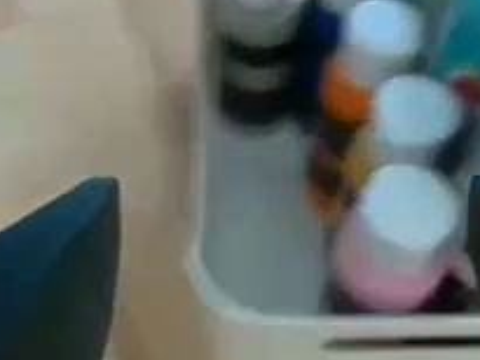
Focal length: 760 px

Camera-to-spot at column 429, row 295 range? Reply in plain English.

The spot at column 429, row 295 is at a depth of 23.7 cm.

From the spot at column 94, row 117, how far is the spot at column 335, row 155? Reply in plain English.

The distance separating the spot at column 94, row 117 and the spot at column 335, row 155 is roughly 12.3 cm.

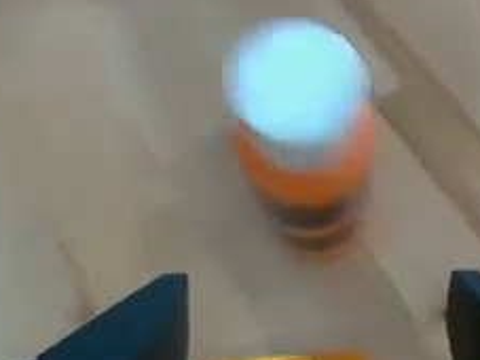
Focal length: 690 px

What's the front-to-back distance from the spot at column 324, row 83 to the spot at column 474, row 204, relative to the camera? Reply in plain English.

The extra depth of the spot at column 474, row 204 over the spot at column 324, row 83 is 8.7 cm.

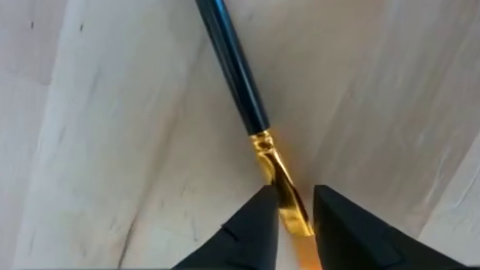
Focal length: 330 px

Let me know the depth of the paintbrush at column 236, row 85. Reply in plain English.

In camera coordinates, the paintbrush at column 236, row 85 has a depth of 10.2 cm.

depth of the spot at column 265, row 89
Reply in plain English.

The camera sees the spot at column 265, row 89 at a depth of 10.4 cm.

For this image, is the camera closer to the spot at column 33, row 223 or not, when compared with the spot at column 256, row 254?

no

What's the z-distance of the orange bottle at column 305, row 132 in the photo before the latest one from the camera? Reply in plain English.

From the lens, the orange bottle at column 305, row 132 in the photo before the latest one is about 13.9 cm away.

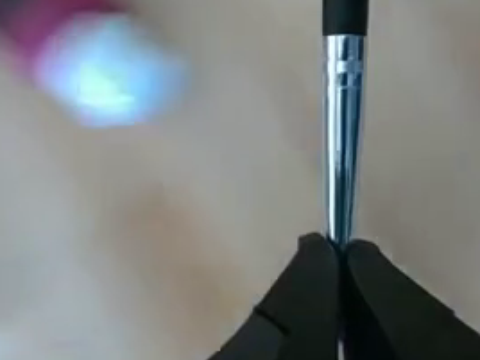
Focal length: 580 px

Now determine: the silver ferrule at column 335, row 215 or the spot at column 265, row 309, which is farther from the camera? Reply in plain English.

Of the silver ferrule at column 335, row 215 and the spot at column 265, row 309, the more distant from the viewpoint is the silver ferrule at column 335, row 215.

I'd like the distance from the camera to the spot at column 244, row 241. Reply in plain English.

The photo places the spot at column 244, row 241 at a depth of 18.7 cm.

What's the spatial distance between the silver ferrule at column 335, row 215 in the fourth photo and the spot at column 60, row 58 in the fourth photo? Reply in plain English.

The estimated distance from the spot at column 60, row 58 in the fourth photo to the silver ferrule at column 335, row 215 in the fourth photo is 9.7 cm.

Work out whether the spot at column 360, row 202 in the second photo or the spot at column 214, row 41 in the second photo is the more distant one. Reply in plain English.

Comparing the spot at column 214, row 41 in the second photo and the spot at column 360, row 202 in the second photo, the more distant object is the spot at column 214, row 41 in the second photo.

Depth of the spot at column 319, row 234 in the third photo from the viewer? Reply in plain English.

Along the camera's viewing axis, the spot at column 319, row 234 in the third photo is 9.9 cm out.

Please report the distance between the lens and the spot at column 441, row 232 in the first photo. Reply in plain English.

Measured from the camera, the spot at column 441, row 232 in the first photo is 21.2 cm away.

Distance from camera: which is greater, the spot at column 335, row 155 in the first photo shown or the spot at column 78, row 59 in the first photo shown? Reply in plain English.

Between the spot at column 335, row 155 in the first photo shown and the spot at column 78, row 59 in the first photo shown, the more distant from the lens is the spot at column 78, row 59 in the first photo shown.

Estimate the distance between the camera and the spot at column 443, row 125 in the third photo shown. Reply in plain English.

From where the picture was taken, the spot at column 443, row 125 in the third photo shown is about 9.8 cm away.

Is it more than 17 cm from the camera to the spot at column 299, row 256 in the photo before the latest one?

no

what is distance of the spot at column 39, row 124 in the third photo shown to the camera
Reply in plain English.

The camera is separated from the spot at column 39, row 124 in the third photo shown by 11.9 cm.

